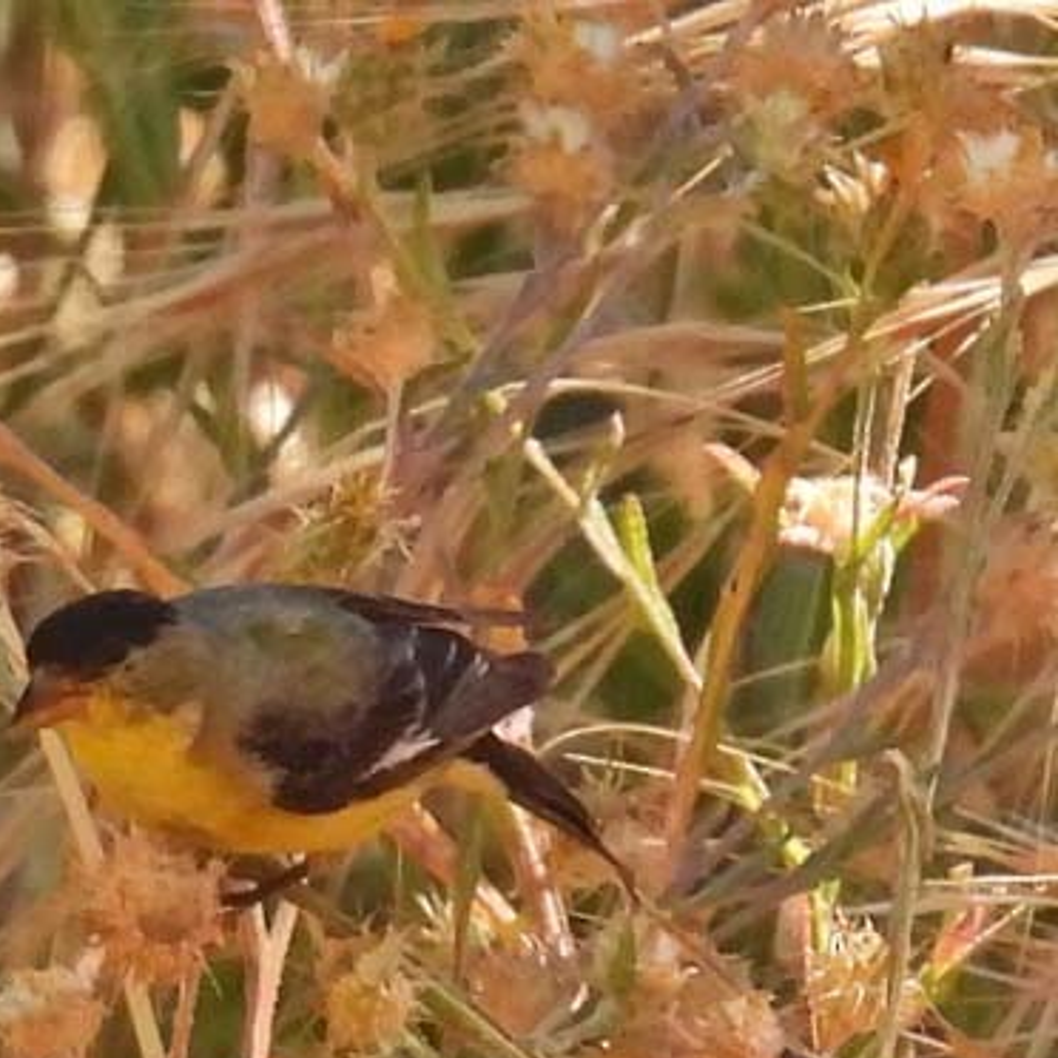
<question>Would you say the lesser goldfinch at pixel (282,715) is wider than 30 mm? Yes or no?</question>
<answer>Yes</answer>
